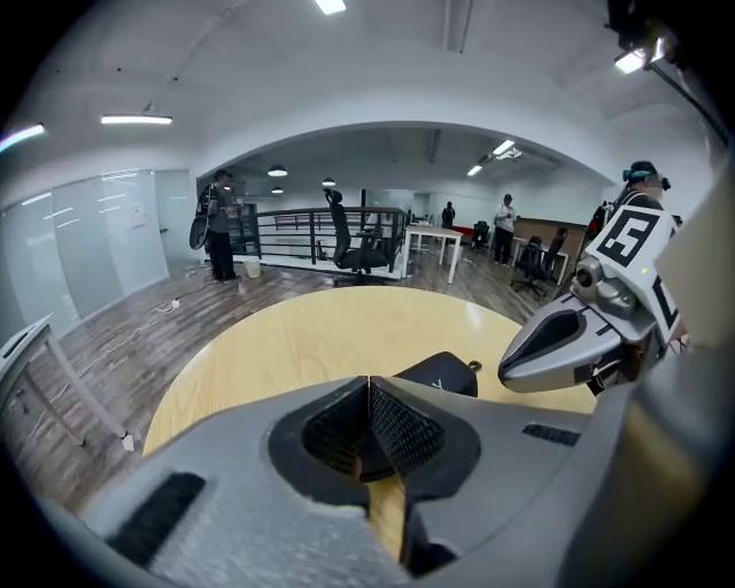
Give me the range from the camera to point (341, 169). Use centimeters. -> 484.9cm.
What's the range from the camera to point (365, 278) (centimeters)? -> 215.9cm.
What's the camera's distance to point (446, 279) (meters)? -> 2.769m.
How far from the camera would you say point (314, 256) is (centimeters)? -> 277.2cm.
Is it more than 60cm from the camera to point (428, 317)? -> No.
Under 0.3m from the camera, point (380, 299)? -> No.
